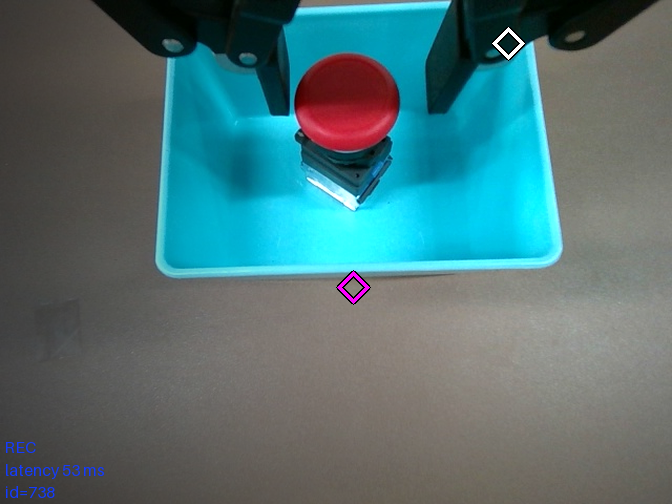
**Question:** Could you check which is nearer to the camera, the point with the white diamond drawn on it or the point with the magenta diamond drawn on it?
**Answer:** the point with the white diamond drawn on it

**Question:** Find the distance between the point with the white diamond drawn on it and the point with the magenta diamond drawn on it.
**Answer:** approx. 13.1 centimetres

